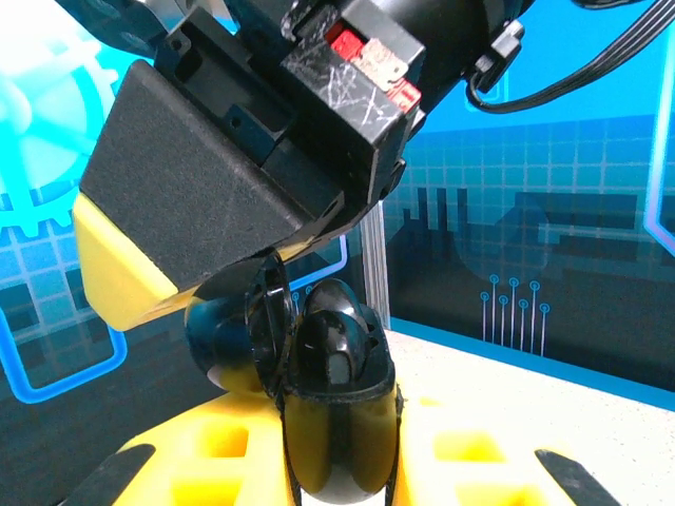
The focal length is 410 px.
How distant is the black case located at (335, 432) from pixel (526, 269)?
74.2 cm

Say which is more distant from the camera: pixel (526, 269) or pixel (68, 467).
pixel (526, 269)

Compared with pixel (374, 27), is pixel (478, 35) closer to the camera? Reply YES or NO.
NO

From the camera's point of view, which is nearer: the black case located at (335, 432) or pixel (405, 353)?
the black case located at (335, 432)

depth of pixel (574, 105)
61.0 cm

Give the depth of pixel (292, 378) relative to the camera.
6.7 cm

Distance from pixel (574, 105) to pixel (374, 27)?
66.4 cm

